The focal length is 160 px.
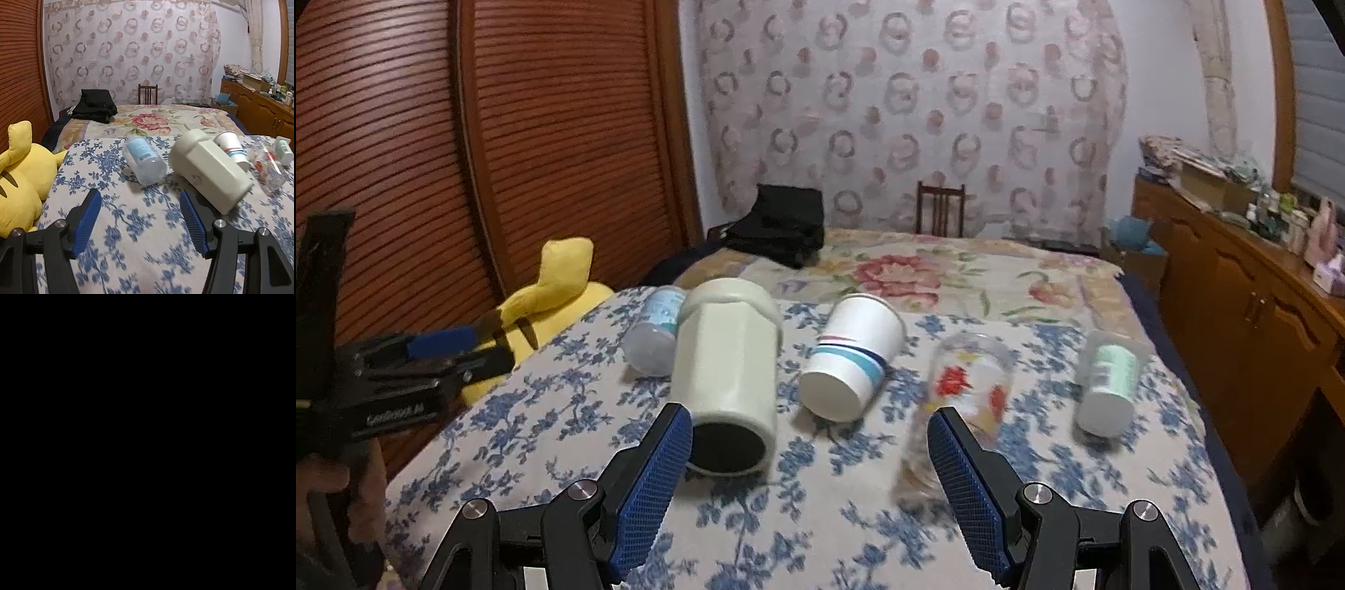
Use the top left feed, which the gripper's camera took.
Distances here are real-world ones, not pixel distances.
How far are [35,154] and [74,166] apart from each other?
29.6 centimetres

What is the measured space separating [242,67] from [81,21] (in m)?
2.22

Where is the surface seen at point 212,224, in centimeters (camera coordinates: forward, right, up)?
(7.5, 3.6, -4.2)

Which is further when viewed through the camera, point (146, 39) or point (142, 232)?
point (146, 39)

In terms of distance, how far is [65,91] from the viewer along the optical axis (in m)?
1.81

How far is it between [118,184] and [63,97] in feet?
6.70

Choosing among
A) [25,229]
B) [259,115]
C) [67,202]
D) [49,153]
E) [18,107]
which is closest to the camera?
[67,202]

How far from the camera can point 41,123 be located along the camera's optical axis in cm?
91.0

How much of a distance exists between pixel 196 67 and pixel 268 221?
6.853ft

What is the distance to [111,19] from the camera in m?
1.41

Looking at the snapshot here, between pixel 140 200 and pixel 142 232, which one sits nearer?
pixel 142 232

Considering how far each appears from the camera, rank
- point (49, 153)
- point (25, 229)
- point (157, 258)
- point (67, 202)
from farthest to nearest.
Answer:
point (49, 153) > point (25, 229) > point (67, 202) > point (157, 258)

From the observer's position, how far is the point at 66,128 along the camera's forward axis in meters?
0.90

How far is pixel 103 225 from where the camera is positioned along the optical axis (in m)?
0.20

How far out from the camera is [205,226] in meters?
0.07

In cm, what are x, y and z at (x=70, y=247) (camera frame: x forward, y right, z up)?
(5.8, -3.6, -4.8)

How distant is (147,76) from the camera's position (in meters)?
1.89

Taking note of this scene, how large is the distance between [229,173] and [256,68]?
2.17 metres

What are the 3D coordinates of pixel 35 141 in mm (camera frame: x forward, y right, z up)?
(838, -709, 40)

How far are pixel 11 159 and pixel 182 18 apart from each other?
7.203 feet

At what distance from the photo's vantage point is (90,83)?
181.4 cm

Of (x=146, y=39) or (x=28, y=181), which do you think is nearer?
(x=28, y=181)

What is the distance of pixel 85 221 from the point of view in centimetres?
8.1
